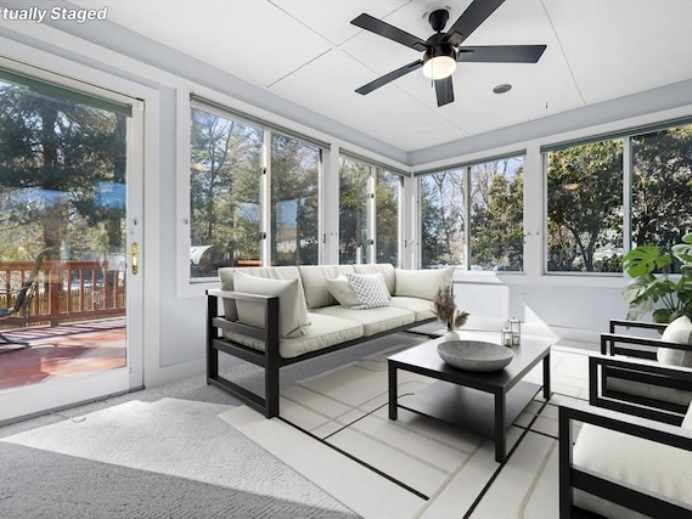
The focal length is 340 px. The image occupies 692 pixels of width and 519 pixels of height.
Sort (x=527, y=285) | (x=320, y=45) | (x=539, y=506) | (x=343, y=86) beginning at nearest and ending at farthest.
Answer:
(x=539, y=506), (x=320, y=45), (x=343, y=86), (x=527, y=285)

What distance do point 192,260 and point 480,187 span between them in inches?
147

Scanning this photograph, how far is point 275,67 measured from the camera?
9.64 ft

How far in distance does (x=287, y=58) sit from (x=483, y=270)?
3.44 metres

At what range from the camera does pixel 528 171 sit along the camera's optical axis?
4030 millimetres

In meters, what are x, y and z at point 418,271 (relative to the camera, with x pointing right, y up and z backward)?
(0.87, -0.15, -4.01)

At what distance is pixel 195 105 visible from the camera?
2823mm

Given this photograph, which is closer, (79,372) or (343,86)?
(79,372)

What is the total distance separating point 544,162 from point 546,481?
3.70 meters

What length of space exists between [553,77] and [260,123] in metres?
2.76

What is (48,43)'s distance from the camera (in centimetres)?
210

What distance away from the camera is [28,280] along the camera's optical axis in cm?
213

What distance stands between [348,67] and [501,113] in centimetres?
198

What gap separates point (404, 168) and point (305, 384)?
12.1ft

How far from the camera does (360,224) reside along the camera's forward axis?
185 inches

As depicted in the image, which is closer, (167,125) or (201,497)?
(201,497)

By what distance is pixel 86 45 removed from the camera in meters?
2.24

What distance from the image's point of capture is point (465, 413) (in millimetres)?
1779

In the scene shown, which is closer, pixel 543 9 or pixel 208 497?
pixel 208 497

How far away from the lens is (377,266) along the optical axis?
4.02m

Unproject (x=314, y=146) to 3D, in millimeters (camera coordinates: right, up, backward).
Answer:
(-353, 1277, -3828)

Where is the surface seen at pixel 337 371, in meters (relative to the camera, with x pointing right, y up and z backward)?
(-0.07, -0.91, -2.75)

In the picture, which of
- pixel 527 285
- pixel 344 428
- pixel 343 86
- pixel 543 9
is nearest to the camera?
pixel 344 428
